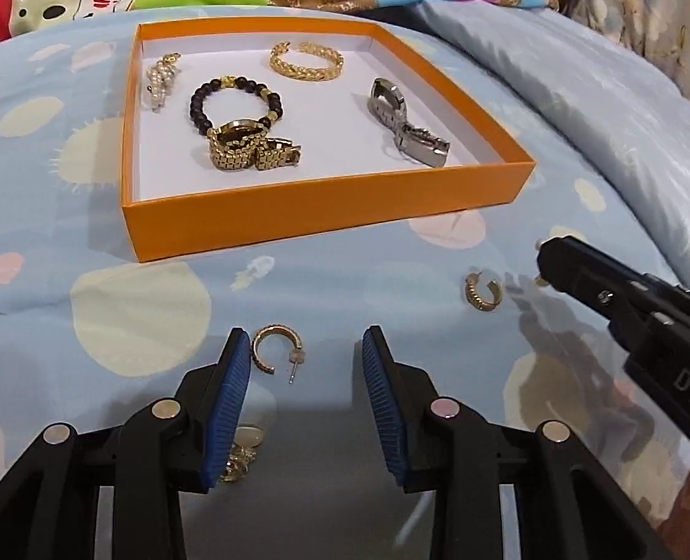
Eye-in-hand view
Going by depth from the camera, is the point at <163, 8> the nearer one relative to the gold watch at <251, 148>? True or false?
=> false
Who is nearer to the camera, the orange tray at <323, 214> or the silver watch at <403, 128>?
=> orange tray
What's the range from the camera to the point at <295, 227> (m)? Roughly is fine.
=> 0.15
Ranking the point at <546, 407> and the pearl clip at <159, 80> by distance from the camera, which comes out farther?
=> pearl clip at <159, 80>
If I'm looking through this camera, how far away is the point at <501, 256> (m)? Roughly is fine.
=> 0.18
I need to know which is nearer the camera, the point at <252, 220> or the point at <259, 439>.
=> point at <259, 439>
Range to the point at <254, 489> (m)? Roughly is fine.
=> 0.10
